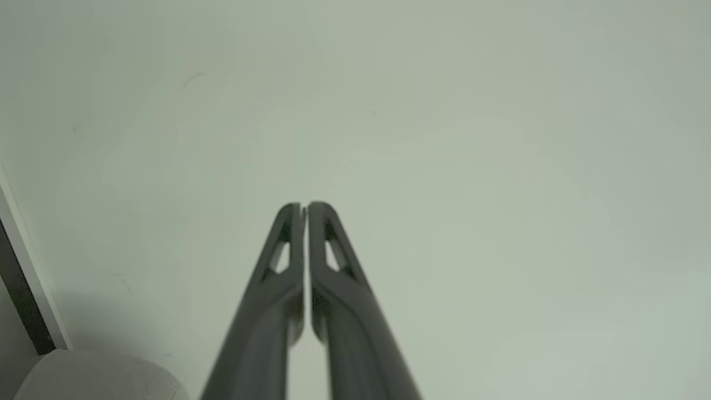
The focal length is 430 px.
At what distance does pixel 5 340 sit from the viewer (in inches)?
26.21

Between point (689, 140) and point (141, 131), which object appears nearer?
point (141, 131)

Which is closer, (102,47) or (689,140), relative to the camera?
(102,47)

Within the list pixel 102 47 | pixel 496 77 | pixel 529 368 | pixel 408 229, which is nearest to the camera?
pixel 102 47

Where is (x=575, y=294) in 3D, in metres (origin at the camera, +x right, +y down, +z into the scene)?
(0.380, 0.165, 0.804)

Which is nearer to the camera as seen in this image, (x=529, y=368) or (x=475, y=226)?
(x=475, y=226)

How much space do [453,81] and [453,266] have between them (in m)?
0.317

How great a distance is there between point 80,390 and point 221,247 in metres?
0.302

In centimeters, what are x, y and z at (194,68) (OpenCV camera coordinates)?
(-20.6, -17.0, 52.3)

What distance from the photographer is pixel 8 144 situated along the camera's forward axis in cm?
54.1

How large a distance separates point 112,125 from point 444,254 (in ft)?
1.788

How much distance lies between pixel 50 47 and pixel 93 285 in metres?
0.407

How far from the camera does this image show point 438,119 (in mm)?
604

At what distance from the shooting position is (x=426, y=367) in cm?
87.5

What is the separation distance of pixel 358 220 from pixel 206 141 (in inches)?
10.23

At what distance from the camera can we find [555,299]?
80.8 cm

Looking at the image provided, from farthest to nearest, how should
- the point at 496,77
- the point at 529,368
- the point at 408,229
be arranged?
the point at 529,368 > the point at 408,229 > the point at 496,77

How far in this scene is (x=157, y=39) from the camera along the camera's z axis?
0.498 m

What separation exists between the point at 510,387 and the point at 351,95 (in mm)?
712

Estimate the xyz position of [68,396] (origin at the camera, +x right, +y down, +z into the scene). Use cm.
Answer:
(-42.8, 29.7, 59.1)

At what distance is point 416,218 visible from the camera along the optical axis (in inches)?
27.03

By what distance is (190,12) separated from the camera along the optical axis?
48.8 centimetres

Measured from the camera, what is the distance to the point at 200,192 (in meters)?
0.619
